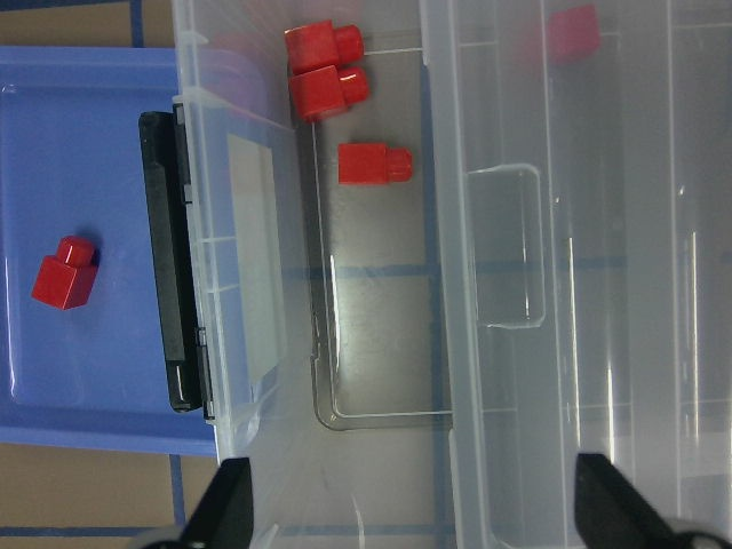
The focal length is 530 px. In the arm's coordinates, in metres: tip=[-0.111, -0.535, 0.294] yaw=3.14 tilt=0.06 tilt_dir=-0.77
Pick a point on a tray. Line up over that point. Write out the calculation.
Tray: pixel (69, 378)
Spot straight below the gripper: (401, 318)
Gap right in the picture ≈ -0.300 m
Gap up in the picture ≈ -0.051 m
Picture right, in the arm's axes = (cos(yaw), sin(yaw)) = (cos(3.14), sin(3.14)) = (-1.000, 0.002)
Picture up, in the arm's axes = (-sin(yaw), cos(yaw)) = (-0.002, -1.000)
Move = gap right × picture right + gap up × picture up = -0.300 × (-1.000, 0.002) + (-0.051) × (-0.002, -1.000) = (0.300, 0.050) m
New position = tip + move = (-0.111, -0.535) + (0.300, 0.050) = (0.189, -0.485) m
Length of the move = √(0.300² + 0.050²) = 0.304 m
Lined up to begin with (within 0.02 m)? 0.304 ≥ 0.02, so no
